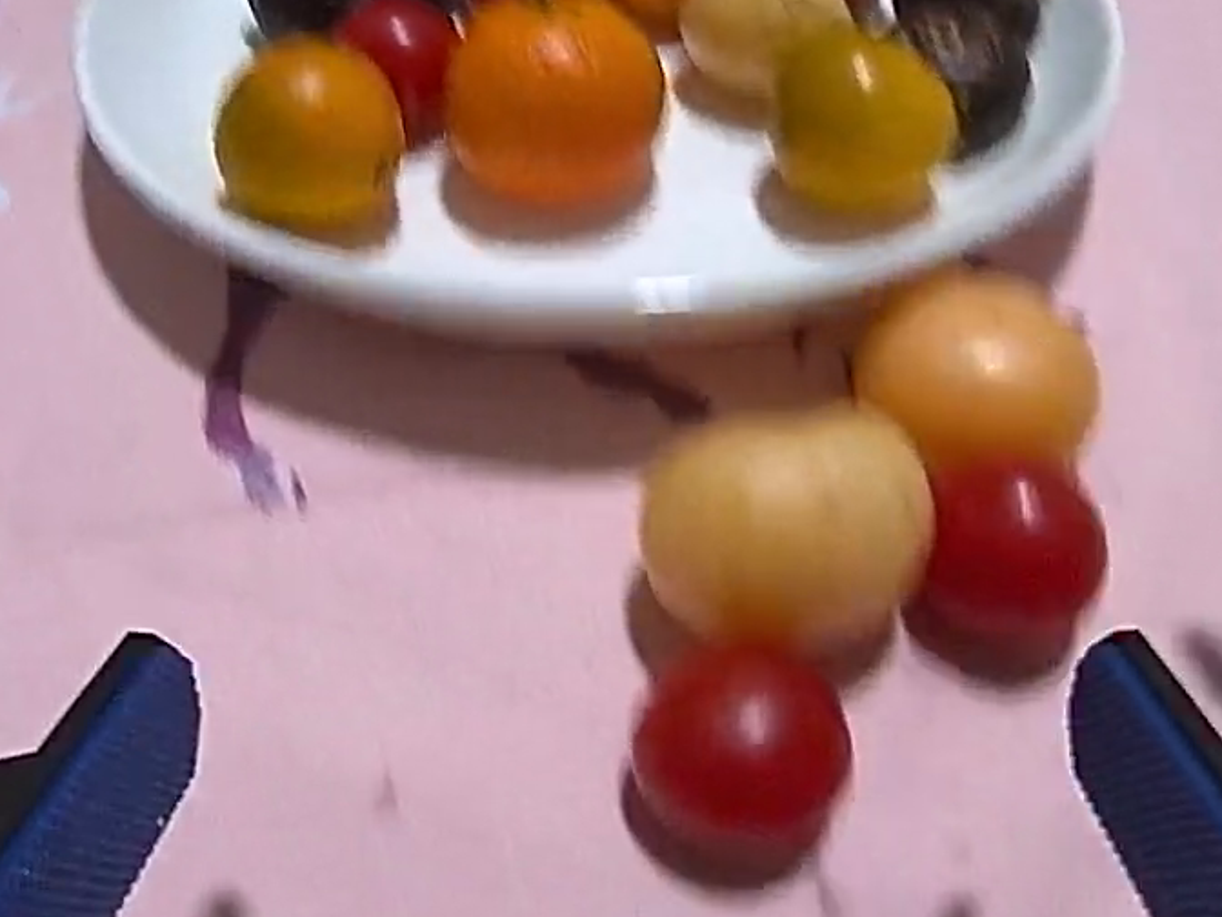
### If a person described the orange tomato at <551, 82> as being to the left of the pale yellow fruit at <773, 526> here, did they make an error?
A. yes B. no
B

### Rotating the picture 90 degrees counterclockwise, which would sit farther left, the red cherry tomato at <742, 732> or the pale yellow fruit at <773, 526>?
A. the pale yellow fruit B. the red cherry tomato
A

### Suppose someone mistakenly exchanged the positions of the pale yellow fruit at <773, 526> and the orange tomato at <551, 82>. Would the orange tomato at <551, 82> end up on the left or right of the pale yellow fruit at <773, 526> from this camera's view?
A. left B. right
B

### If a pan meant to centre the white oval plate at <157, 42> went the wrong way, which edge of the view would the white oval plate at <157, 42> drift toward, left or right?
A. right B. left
B

